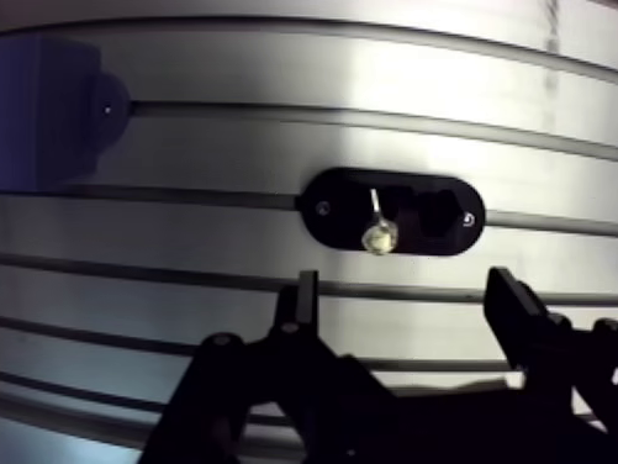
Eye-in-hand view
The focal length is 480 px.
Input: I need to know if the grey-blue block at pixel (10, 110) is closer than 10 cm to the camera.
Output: Nope
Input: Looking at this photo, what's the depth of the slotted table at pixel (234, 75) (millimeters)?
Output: Roughly 250 mm.
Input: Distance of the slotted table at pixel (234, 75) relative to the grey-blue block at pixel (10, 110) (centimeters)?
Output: They're about 12.2 cm apart.
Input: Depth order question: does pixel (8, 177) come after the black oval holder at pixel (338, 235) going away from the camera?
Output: Nope
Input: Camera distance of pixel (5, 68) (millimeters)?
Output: 182 mm from the camera.
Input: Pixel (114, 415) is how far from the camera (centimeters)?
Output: Somewhere near 30.9 cm.
